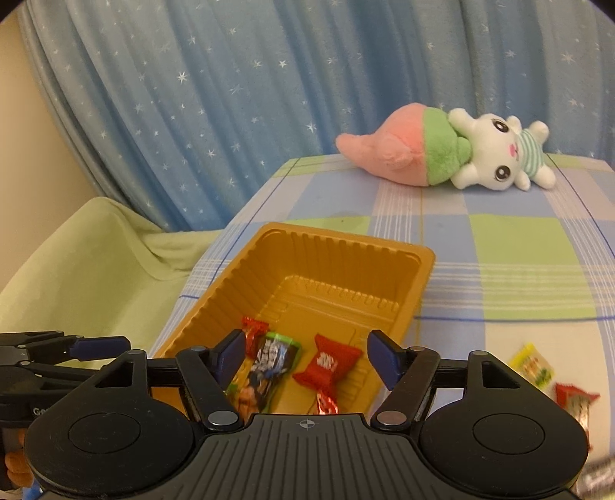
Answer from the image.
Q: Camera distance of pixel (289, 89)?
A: Somewhere near 59 centimetres.
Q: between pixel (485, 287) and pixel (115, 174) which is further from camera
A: It's pixel (115, 174).
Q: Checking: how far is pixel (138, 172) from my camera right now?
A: Its depth is about 100 centimetres.
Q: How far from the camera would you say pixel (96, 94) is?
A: Approximately 75 centimetres.
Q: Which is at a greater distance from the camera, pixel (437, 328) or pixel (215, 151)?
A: Pixel (215, 151).
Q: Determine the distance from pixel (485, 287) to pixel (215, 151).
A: Close to 80 centimetres.
